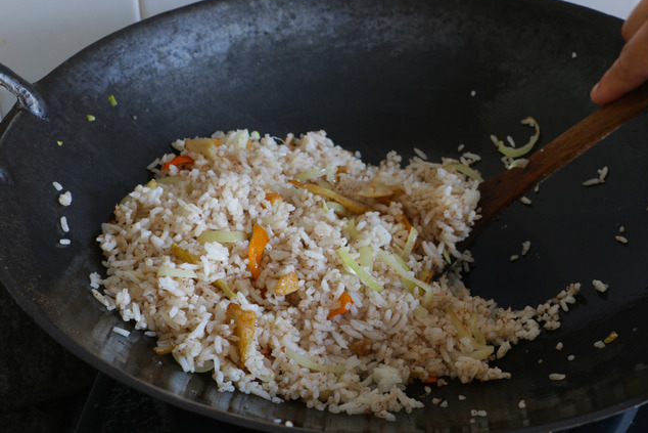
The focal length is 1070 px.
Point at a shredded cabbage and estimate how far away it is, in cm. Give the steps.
Location: (310, 362)
Edges: (285, 352), (342, 373)
Size in the image = √((342 - 285)² + (373 - 352)²) = 61 px
Actual size ≈ 3.7 cm
Depth = focal length × actual size / size in the image = 1070 × 3.7 / 61 = 64.9 cm
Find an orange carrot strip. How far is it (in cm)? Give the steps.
Location: (257, 249)
Edges: (253, 277), (259, 224)
Size in the image = √((259 - 253)² + (277 - 224)²) = 53 px
Actual size ≈ 3.4 cm
Depth = focal length × actual size / size in the image = 1070 × 3.4 / 53 = 68.6 cm
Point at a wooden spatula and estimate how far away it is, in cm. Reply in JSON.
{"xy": [570, 144], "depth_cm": 69.5}
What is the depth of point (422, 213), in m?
0.737
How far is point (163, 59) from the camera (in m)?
0.750
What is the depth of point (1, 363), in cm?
73.1
